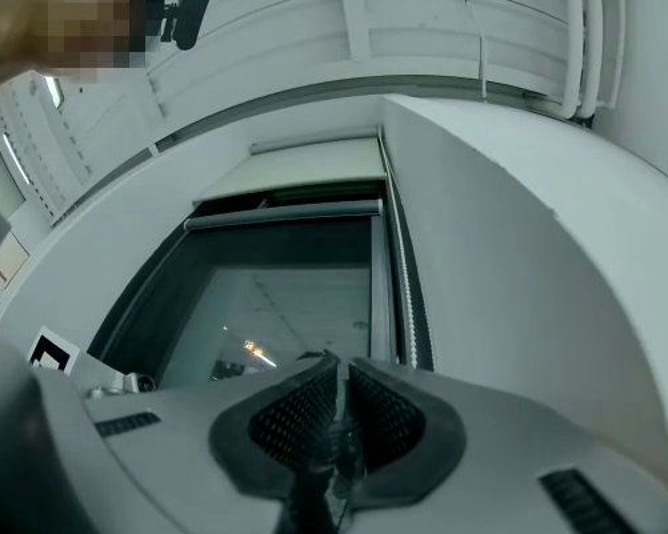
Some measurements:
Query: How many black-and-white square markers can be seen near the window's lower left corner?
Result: There is one black-and-white square marker there.
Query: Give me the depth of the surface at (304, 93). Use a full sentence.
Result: In camera coordinates, the surface at (304, 93) has a depth of 988 mm.
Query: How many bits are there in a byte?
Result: Eight bits
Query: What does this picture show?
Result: It shows a wide-angle view from a gripper facing a dark window with a blind in a white-walled room.
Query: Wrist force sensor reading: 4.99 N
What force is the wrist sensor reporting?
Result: The wrist sensor is reporting a force of 4.99 N.
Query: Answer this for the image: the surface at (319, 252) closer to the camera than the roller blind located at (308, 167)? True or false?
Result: True
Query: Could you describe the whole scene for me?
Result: A gripper with dark, textured jaws points toward a dark window set in a white wall recess, with a blind and a bead chain at the window. Lights and parts of the room are reflected in the glass. White ceiling panels and pipes curve across the top of the wide-angle view, and a pixelated patch covers part of the upper left corner.
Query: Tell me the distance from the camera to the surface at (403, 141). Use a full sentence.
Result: From where the picture was taken, the surface at (403, 141) is about 402 mm away.
